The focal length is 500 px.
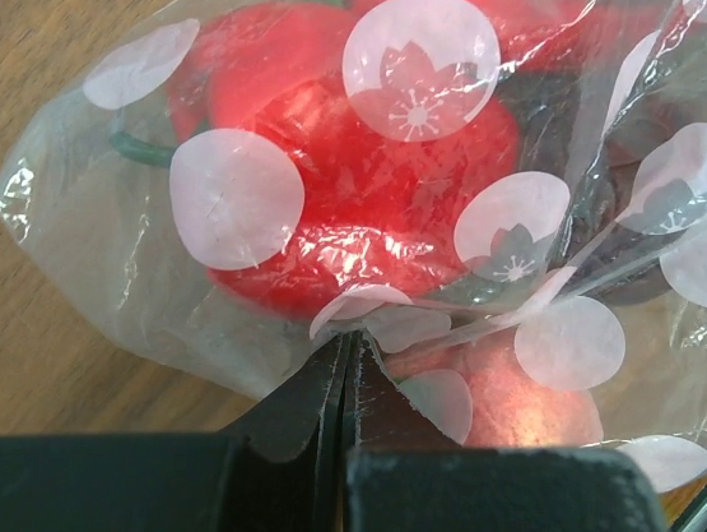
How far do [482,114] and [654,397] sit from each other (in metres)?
0.101

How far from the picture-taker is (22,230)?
0.149 meters

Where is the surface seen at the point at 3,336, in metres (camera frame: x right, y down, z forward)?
(-0.106, 0.021, 0.155)

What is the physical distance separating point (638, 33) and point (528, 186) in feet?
0.207

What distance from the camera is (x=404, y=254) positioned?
12.1 centimetres

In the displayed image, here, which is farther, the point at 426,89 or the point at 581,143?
the point at 581,143

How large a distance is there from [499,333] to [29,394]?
0.482ft

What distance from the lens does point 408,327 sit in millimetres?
140

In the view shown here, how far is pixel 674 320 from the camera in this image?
0.484ft

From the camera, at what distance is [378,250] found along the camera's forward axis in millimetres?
119

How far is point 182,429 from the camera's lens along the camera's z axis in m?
0.172

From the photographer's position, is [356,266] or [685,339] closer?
[356,266]

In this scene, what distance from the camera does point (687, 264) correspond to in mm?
144

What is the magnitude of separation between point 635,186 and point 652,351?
0.051m

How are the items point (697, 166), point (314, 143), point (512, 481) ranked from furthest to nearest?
point (697, 166), point (314, 143), point (512, 481)

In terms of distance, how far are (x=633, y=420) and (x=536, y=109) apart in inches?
3.79

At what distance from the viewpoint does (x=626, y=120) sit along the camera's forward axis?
0.478 feet

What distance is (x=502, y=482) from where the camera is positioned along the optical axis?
3.2 centimetres

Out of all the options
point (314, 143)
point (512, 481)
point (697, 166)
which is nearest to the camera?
point (512, 481)

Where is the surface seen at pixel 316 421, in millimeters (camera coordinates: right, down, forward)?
(-6, 25, 81)

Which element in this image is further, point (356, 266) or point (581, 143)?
point (581, 143)

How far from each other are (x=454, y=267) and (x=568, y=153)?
0.049m

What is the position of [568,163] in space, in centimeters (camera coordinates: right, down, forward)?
(6.2, -2.9, 13.9)
